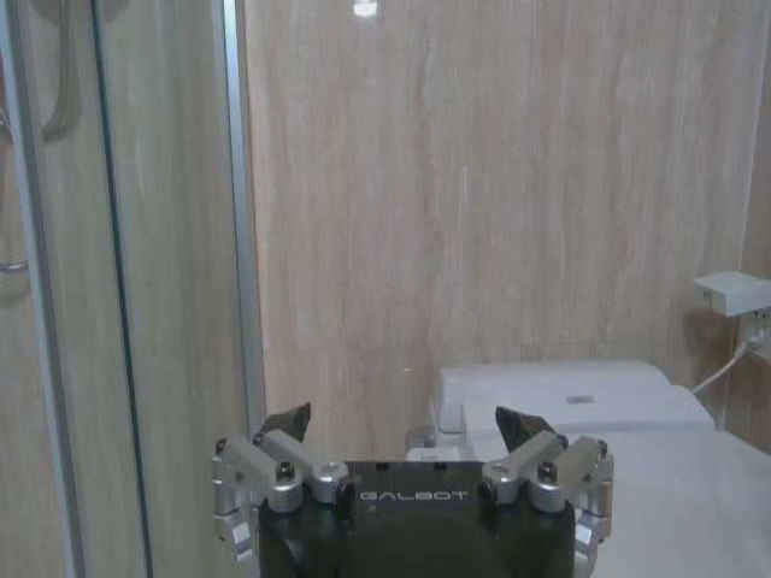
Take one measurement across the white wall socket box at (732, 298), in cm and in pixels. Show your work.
Actual size ≈ 8.6 cm
Edges: (732, 271), (732, 316)
Apparent size = 316 − 271 = 45 px
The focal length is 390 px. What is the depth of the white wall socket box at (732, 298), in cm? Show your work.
Distance = focal length × actual size ÷ apparent size = 390 × 8.6 ÷ 45 = 74.5 cm
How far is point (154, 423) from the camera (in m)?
0.54
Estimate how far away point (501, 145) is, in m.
0.81
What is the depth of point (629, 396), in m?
0.65
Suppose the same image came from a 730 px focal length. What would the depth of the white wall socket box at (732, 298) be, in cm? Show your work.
Distance = focal length × actual size ÷ apparent size = 730 × 8.6 ÷ 45 = 139.5 cm
